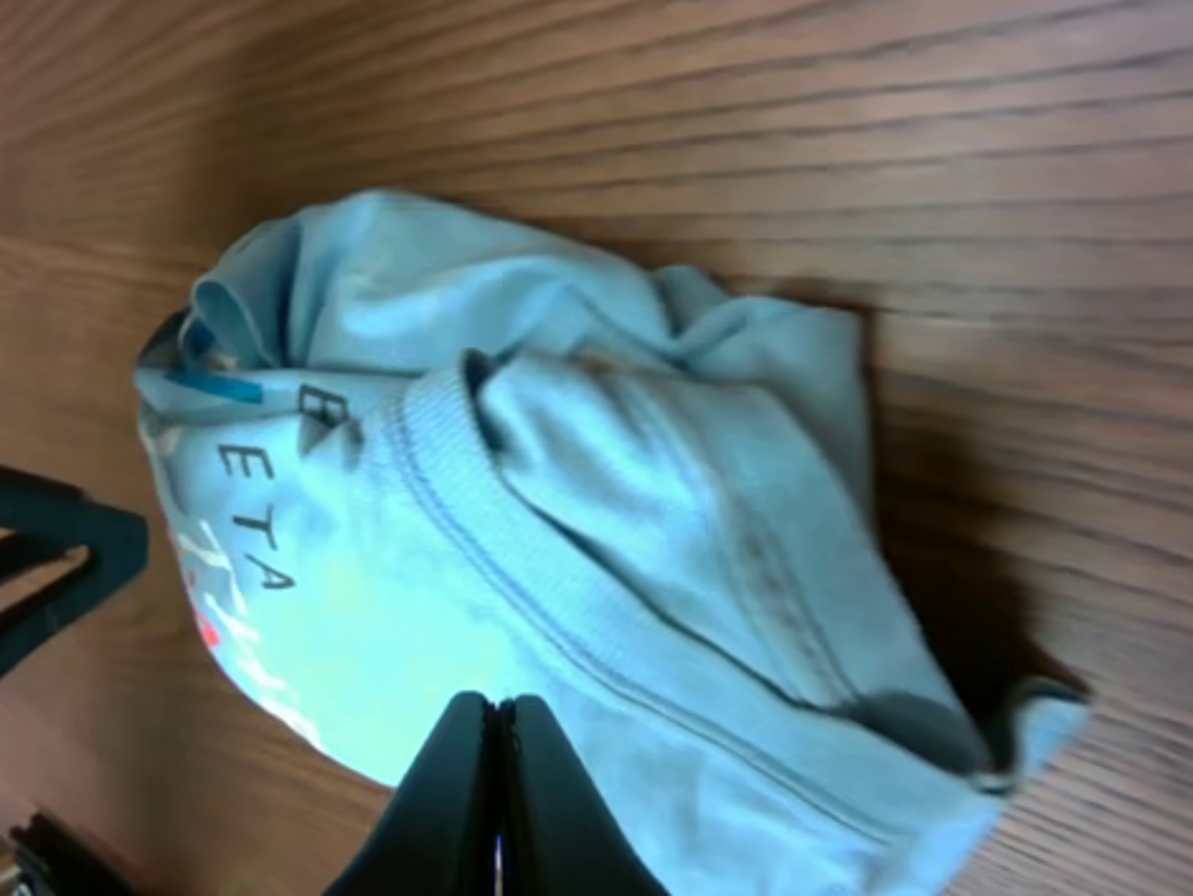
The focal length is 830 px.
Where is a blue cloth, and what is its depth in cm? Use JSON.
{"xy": [511, 450], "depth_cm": 14.4}
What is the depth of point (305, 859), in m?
0.355
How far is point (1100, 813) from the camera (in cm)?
17.2
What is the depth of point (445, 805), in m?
0.066
